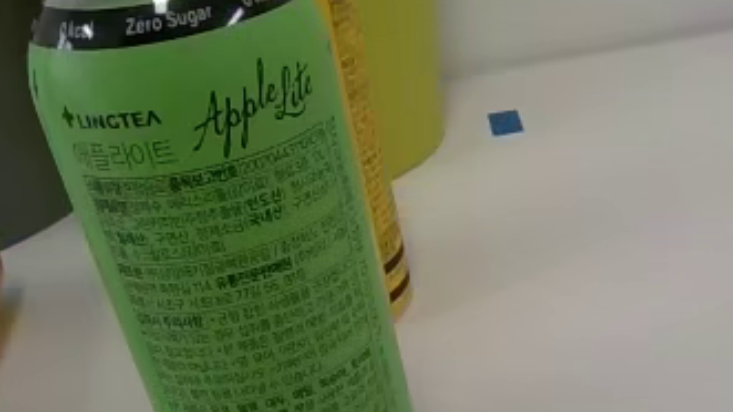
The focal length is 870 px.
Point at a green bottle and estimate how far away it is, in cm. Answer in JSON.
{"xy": [195, 116], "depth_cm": 16.2}
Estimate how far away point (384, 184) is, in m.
0.341
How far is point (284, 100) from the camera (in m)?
0.171
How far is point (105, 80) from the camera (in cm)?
15.8
